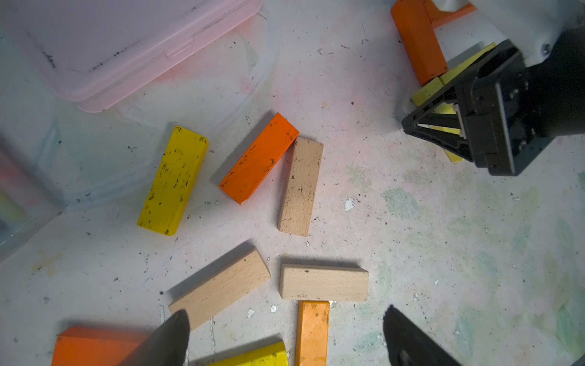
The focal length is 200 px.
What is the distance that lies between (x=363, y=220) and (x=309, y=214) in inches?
2.63

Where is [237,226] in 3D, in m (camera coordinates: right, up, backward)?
(-0.048, -0.028, -0.203)

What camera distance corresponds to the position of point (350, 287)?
20.7cm

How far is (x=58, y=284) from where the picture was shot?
0.177m

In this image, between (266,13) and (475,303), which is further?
(475,303)

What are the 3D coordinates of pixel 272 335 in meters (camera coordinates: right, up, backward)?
(-0.013, -0.131, -0.205)

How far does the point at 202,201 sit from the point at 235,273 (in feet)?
0.232

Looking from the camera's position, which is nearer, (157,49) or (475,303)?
(157,49)

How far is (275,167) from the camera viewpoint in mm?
210

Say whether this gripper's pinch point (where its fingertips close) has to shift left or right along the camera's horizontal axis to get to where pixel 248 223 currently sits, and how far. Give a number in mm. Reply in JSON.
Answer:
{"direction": "left", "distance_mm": 38}

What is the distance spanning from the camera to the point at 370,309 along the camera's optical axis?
0.733 ft

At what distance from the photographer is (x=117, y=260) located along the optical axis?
18.5cm

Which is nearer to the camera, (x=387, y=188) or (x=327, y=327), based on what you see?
(x=327, y=327)

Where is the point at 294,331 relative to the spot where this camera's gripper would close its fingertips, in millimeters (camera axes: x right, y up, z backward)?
(9, -79, -114)

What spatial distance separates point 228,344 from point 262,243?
0.095 m

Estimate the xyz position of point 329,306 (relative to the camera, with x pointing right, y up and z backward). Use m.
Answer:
(0.042, -0.102, -0.203)

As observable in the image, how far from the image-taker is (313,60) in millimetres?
219

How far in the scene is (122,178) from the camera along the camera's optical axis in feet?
0.614

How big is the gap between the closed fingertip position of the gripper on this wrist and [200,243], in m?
0.131

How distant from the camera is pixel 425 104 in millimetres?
177

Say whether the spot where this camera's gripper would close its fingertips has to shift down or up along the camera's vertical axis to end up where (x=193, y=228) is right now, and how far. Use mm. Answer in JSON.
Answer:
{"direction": "up", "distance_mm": 21}

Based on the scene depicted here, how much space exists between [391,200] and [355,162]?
0.058 metres

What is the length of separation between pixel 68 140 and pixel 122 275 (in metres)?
0.122

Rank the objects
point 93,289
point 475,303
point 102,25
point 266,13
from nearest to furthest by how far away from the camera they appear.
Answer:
point 102,25 < point 93,289 < point 266,13 < point 475,303

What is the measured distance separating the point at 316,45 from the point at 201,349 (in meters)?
0.308

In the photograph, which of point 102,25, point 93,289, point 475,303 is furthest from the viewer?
point 475,303

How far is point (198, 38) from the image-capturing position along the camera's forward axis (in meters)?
0.187
